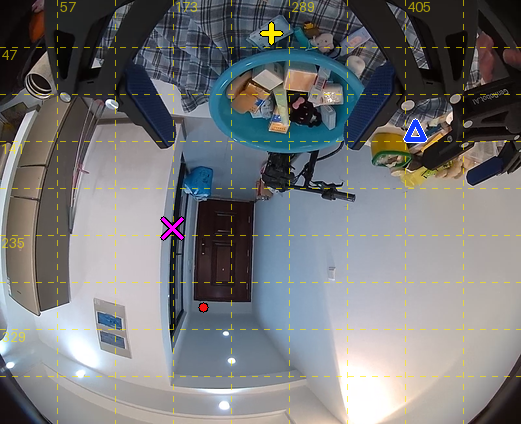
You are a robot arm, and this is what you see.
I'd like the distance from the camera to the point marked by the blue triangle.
49.3 cm
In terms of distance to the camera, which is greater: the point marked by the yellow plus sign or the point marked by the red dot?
The point marked by the red dot
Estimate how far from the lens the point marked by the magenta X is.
234.2 cm
